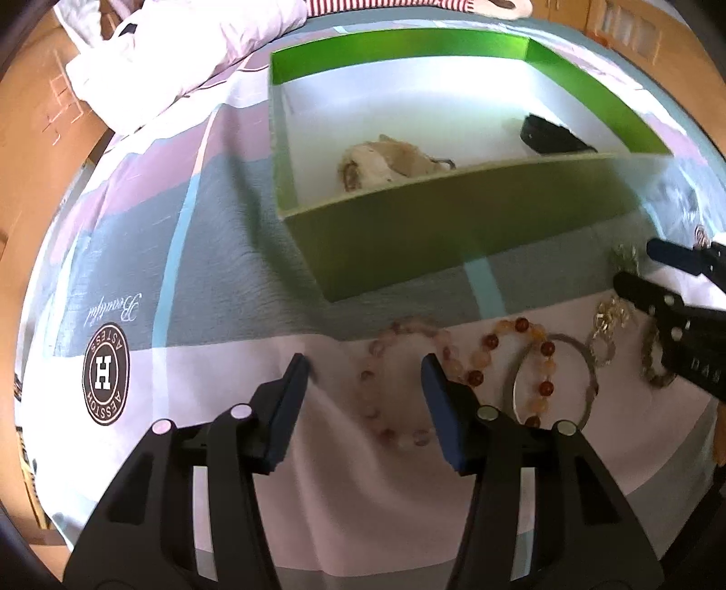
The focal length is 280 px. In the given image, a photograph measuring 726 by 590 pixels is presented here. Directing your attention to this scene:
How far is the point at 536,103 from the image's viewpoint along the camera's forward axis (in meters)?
0.209

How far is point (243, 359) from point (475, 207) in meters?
0.130

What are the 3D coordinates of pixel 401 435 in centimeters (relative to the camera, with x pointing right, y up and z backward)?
(1.7, -6.5, -11.1)

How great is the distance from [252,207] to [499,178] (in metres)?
0.152

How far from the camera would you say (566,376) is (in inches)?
4.39

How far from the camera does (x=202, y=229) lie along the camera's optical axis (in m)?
0.173

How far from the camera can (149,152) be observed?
24.1cm

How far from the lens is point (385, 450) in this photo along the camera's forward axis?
10.8cm

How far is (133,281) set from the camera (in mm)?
164

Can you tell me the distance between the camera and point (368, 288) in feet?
0.450

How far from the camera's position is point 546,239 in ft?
0.472

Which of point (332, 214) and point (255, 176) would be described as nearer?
point (332, 214)

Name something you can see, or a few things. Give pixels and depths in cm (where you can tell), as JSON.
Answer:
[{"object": "bedspread", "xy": [218, 236], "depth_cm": 16.7}, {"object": "gold chain", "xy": [608, 318]}, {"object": "pale pink bead bracelet", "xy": [399, 386]}, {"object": "plain metal bangle", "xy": [556, 379]}, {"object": "orange bead bracelet", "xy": [517, 368]}]

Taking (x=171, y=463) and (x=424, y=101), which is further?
(x=424, y=101)

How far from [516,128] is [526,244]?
13.0 cm

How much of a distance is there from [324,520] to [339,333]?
94 millimetres

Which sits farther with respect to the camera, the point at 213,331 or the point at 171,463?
the point at 213,331

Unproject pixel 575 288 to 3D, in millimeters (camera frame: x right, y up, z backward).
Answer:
(125, 0, -129)
